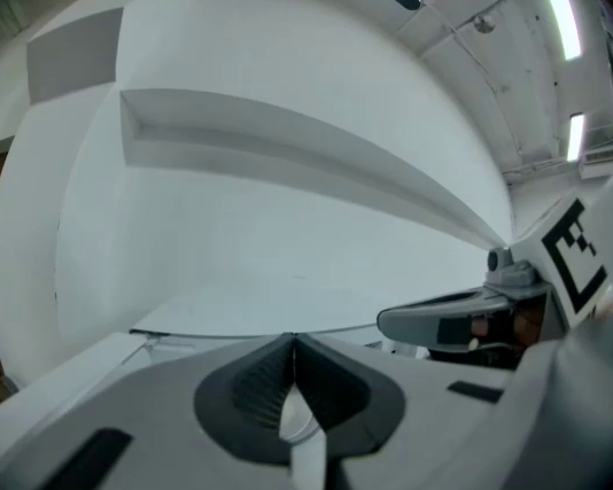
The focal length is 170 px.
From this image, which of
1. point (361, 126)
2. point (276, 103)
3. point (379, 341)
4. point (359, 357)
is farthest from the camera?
point (361, 126)

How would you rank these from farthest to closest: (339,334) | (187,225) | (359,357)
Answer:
(187,225)
(339,334)
(359,357)

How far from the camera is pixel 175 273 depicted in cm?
39.5

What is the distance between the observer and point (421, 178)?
0.661 m

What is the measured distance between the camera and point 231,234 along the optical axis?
467 millimetres

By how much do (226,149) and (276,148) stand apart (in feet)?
0.536

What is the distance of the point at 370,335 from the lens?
0.216m

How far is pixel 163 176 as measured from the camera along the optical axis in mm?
394

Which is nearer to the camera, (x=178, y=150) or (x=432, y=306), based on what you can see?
(x=432, y=306)

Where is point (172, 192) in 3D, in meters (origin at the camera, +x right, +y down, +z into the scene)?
(-0.379, -0.154, 0.405)

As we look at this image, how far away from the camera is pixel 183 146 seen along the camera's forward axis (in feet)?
1.376

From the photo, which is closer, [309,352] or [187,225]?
[309,352]

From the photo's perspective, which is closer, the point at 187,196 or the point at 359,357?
the point at 359,357

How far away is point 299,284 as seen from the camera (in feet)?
1.763

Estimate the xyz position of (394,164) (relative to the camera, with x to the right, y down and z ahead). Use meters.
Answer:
(0.341, -0.311, 0.603)

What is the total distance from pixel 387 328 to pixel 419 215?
920 millimetres

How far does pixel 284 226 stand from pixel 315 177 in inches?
8.56

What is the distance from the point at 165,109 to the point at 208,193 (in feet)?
0.943

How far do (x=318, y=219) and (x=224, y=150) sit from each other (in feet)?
1.246

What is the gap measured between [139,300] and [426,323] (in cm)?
59.8

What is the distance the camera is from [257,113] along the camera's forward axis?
403mm

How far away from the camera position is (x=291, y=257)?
535 mm

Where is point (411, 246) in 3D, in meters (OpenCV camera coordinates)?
(0.514, 0.004, 0.781)
